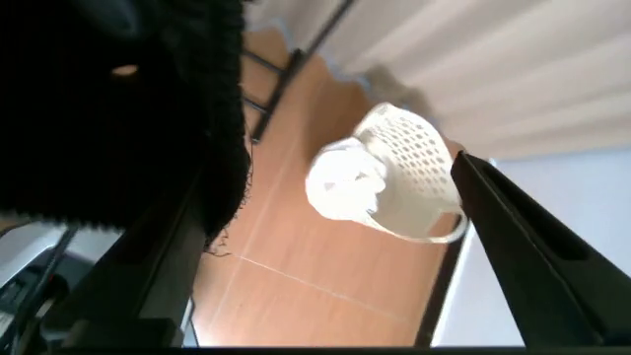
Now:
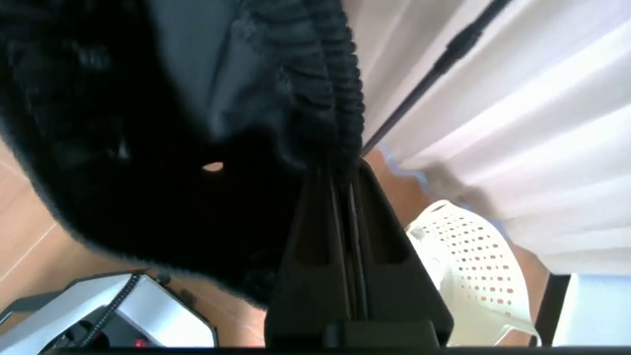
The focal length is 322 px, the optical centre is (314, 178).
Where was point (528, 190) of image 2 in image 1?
[462, 87]
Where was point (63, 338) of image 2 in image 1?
[13, 286]
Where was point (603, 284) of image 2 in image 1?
[515, 165]
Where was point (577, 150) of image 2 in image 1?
[507, 44]
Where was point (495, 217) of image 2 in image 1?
[431, 115]
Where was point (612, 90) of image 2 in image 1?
out of view
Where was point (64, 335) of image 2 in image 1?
[14, 282]
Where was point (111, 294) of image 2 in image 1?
[55, 236]
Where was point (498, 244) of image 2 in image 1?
[433, 139]
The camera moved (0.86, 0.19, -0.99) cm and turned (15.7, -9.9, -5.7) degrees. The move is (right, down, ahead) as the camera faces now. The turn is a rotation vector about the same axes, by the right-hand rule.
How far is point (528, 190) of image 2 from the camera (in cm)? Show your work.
In image 1: (462, 87)
Lens distortion: small
Corrected for the turn = (462, 87) rotated by (-15.7, 9.9, 5.7) degrees = (534, 192)
Disparity in x = 534 - 528 = 6 px, too small to triangulate
Depth ~ 100.5 cm
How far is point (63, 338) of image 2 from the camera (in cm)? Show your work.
In image 1: (13, 286)
Lens distortion: small
Corrected for the turn = (13, 286) rotated by (-15.7, 9.9, 5.7) degrees = (64, 343)
Disparity in y = 343 - 338 = 5 px, too small to triangulate
Depth ~ 75.4 cm
